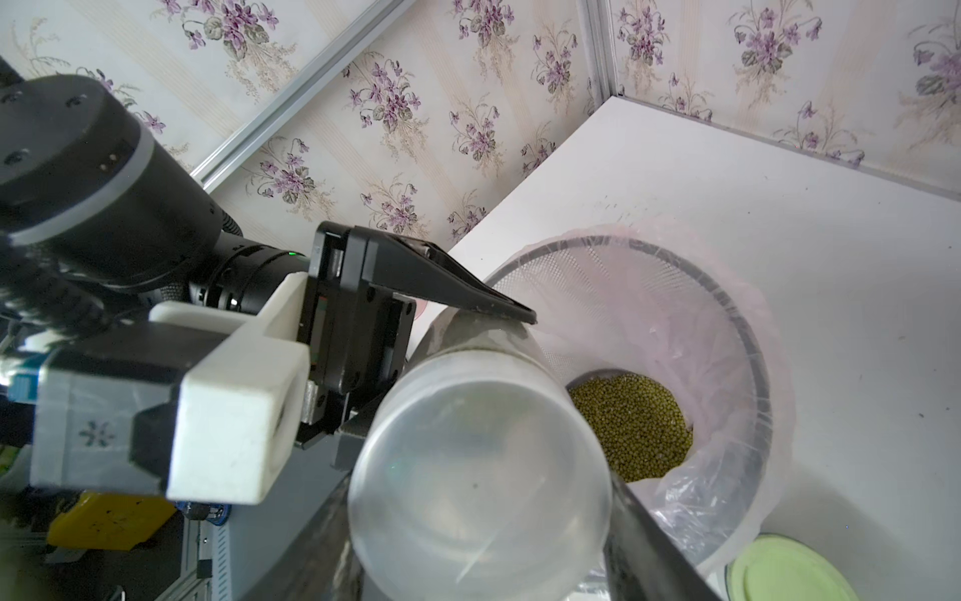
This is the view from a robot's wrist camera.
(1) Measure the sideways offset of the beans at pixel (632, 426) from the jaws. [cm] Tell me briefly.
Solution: Looks like 18.6 centimetres to the right.
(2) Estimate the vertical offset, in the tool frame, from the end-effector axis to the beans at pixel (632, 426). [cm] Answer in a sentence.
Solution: You'd move 23.9 centimetres down.
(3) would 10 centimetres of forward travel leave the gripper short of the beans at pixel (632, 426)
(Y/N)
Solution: Y.
